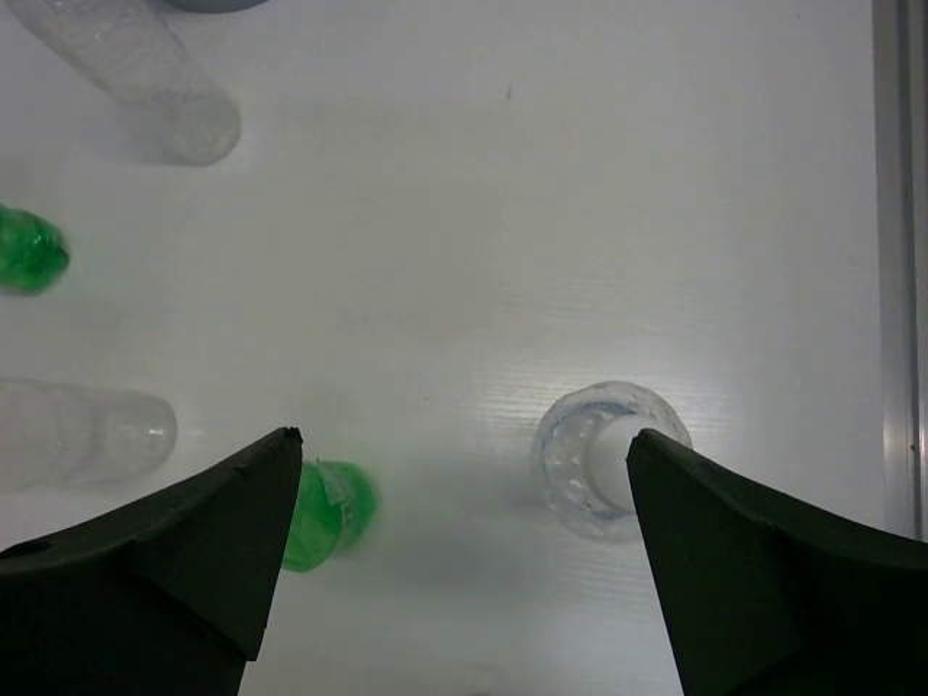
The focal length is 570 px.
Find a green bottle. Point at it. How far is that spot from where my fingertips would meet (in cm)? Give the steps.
Where the fingertips would meet: at (463, 438), depth ≈ 14.9 cm
Green bottle: at (34, 254), depth ≈ 43.1 cm
Forward = object depth - fingertip depth = 43.1 - 14.9 = 28.2 cm
Right of the fingertips ≈ -33.4 cm
Down from the fingertips ≈ -9.8 cm
Distance = √(forward² + right² + down²) = √(28.2² + (-33.4)² + (-9.8)²) = 44.8 cm
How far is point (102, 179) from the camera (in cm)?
47.1
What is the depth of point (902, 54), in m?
0.43
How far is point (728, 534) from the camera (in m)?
0.09
